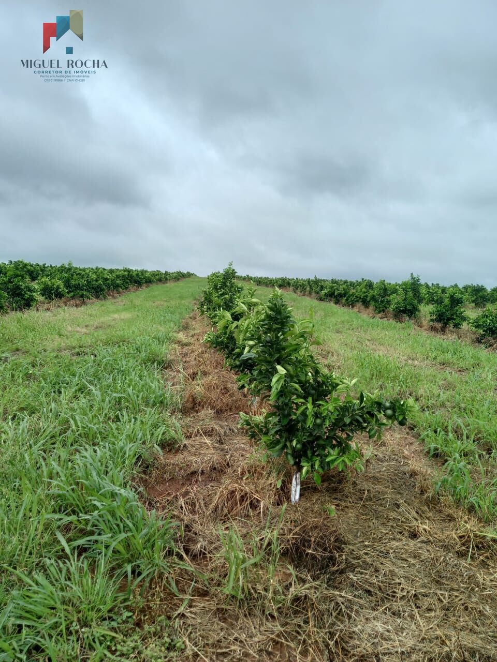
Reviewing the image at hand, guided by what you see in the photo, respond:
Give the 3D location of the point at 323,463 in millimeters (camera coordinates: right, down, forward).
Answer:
(563, 999, 2373)

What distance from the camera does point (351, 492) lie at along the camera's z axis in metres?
2.76

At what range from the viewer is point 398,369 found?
18.2 feet

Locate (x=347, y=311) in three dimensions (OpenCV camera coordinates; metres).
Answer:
(4.72, -0.93, 15.09)

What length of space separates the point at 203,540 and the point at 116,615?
2.16 feet

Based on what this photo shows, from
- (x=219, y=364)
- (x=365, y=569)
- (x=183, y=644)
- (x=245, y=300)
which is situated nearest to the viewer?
(x=183, y=644)

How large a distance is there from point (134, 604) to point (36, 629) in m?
0.48

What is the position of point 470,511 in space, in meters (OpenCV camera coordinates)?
(1.87, 1.52, 2.65)

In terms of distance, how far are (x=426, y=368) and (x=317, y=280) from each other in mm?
20921

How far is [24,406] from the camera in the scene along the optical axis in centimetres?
374

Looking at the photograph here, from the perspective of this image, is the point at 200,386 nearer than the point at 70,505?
No

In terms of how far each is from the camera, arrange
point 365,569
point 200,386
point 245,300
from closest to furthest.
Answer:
point 365,569 < point 245,300 < point 200,386

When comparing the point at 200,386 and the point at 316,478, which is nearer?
the point at 316,478

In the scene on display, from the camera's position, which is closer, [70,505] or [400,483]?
[70,505]

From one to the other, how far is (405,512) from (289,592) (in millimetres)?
1256

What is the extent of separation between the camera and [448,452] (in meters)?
3.36

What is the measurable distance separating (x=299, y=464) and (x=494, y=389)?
443cm

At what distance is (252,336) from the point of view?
95.2 inches

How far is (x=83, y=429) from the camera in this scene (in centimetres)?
324

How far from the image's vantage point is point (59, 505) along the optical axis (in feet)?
7.76

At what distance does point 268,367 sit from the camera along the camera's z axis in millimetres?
2377

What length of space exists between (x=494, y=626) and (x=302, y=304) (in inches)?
667

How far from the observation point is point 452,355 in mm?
7113
